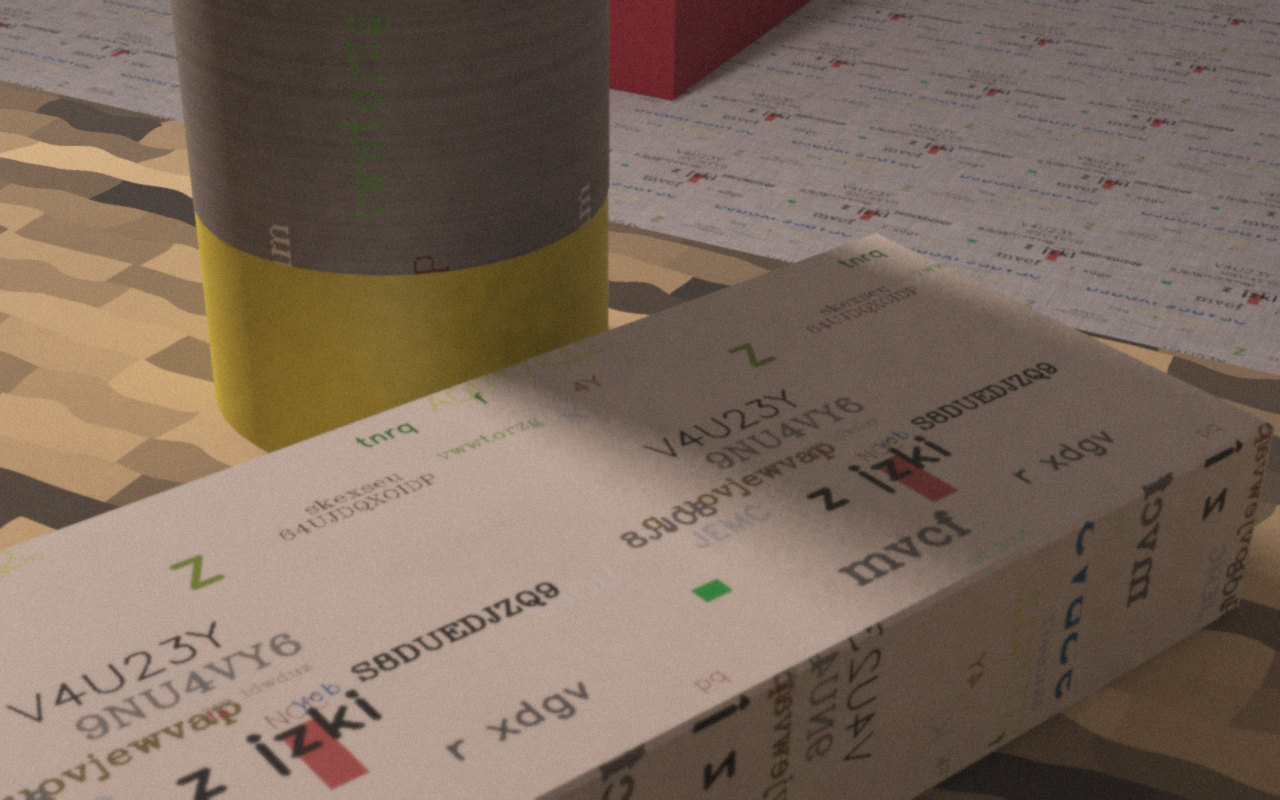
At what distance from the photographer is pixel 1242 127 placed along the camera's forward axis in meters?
2.231

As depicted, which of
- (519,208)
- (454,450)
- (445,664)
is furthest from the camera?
(519,208)

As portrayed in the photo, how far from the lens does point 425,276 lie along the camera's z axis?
1.086 ft

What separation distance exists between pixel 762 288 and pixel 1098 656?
0.086 m

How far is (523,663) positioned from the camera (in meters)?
0.247

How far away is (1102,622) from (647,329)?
87 mm

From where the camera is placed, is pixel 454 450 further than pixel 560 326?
No

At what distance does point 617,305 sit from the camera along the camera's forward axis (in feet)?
1.340

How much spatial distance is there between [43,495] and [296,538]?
0.305ft

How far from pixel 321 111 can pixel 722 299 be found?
74 mm

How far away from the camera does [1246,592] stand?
1.057ft

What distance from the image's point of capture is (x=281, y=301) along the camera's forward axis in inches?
13.29

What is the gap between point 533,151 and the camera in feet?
1.082

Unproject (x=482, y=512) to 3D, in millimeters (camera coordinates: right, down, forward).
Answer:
(-22, 16, 276)

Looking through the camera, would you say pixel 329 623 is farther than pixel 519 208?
No

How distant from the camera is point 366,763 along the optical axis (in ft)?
0.755

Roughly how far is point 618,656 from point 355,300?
0.354 ft

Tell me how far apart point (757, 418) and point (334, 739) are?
0.306 feet

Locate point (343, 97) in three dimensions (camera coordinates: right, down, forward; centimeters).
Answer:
(-4.7, -4.8, 31.4)

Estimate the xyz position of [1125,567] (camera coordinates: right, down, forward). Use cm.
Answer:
(7.1, 2.5, 28.9)

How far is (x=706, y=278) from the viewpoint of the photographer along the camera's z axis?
0.420 metres

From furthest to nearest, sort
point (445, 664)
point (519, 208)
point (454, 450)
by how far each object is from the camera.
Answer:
point (519, 208) → point (454, 450) → point (445, 664)
